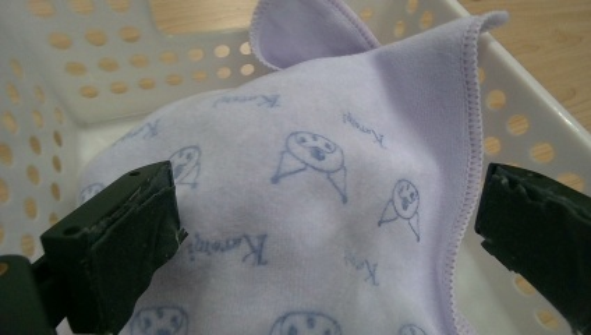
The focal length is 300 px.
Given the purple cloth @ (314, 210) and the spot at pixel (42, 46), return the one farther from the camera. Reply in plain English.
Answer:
For the purple cloth @ (314, 210) versus the spot at pixel (42, 46), the deeper object is the spot at pixel (42, 46).
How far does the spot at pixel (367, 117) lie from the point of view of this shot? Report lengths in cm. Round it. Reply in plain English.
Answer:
The distance between the lens and the spot at pixel (367, 117) is 13 cm.
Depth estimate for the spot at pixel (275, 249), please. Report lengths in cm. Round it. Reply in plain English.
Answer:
Seen from the camera, the spot at pixel (275, 249) lies at a depth of 8 cm.
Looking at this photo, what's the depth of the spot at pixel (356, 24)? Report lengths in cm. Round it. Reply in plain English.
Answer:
The z-distance from the camera to the spot at pixel (356, 24) is 18 cm.
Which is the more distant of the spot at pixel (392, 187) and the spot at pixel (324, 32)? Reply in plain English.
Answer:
Ranking the spot at pixel (392, 187) and the spot at pixel (324, 32) by depth, the farther comes out as the spot at pixel (324, 32).
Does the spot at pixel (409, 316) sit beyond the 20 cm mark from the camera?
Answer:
no
